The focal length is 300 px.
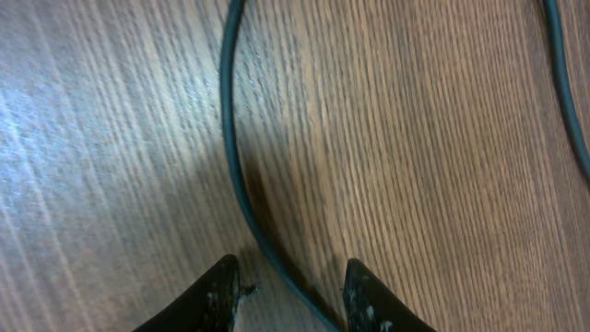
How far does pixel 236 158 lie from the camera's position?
0.327 ft

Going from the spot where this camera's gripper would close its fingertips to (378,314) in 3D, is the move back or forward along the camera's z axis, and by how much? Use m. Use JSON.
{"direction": "back", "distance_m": 0.033}

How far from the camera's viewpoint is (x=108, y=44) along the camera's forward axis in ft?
0.302

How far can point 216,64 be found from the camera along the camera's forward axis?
99 millimetres

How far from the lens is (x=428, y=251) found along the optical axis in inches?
4.73

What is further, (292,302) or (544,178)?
(544,178)

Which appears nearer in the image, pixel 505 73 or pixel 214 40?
pixel 214 40

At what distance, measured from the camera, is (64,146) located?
0.091 metres

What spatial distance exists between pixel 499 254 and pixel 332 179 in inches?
3.29

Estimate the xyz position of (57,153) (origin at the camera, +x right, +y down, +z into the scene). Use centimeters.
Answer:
(-7.3, -0.4, 9.0)

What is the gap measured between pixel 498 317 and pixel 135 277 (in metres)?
0.148

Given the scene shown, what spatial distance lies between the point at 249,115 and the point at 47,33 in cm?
6.4

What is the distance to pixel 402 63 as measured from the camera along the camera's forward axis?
11.4 cm

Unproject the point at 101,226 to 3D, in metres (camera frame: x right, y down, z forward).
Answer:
(-0.062, 0.019, 0.094)

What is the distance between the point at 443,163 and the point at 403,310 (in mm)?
75

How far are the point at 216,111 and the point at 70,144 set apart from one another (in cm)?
4.5

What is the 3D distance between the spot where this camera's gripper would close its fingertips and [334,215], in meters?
0.027

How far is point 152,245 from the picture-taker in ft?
0.320

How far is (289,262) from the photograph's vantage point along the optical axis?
0.353 feet

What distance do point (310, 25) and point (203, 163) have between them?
61 millimetres

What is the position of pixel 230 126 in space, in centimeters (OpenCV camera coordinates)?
(-2.2, -1.3, 9.9)

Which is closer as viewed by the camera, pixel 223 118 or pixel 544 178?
pixel 223 118

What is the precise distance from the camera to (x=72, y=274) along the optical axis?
0.305 feet

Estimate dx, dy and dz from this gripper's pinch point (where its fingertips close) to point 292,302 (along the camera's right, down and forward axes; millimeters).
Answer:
(0, 15, 13)

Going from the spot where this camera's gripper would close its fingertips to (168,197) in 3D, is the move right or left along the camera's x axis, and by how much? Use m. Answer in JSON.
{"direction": "left", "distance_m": 0.041}
